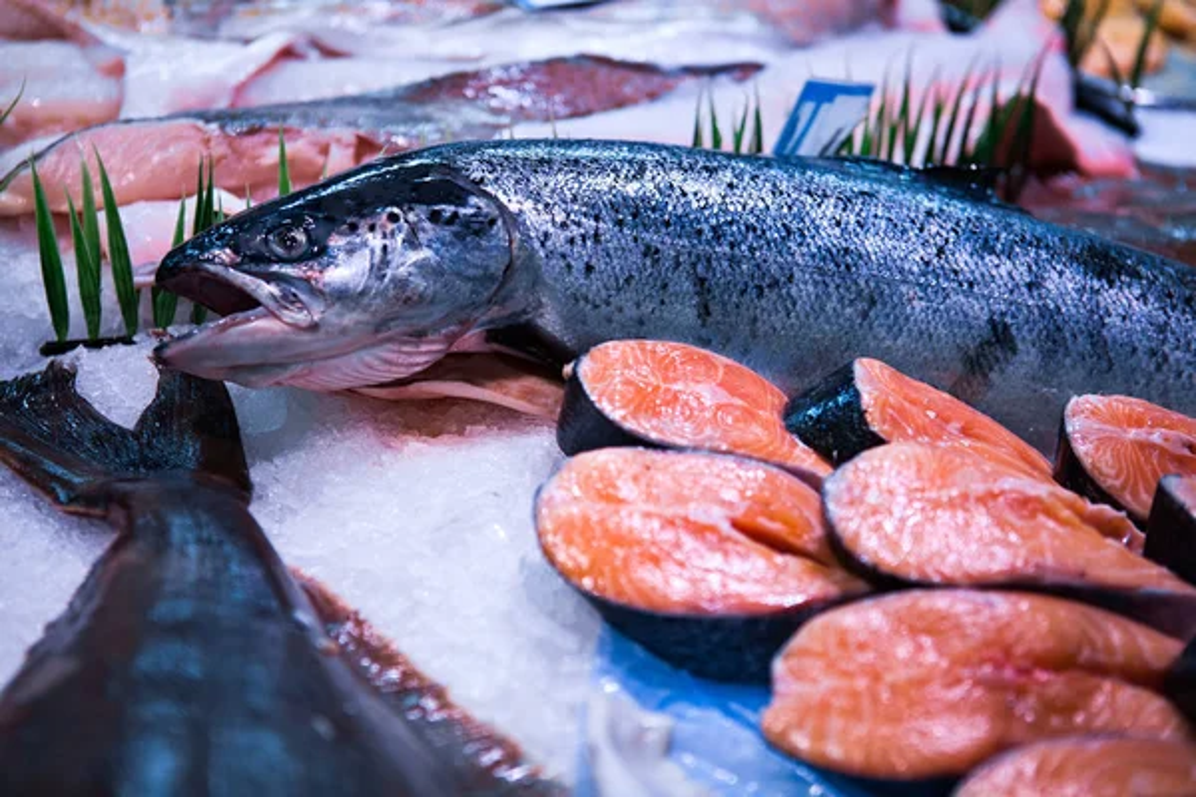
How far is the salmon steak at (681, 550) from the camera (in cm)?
56.4
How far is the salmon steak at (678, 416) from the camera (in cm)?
64.8
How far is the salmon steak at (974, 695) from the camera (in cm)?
52.1
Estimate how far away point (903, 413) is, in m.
0.652
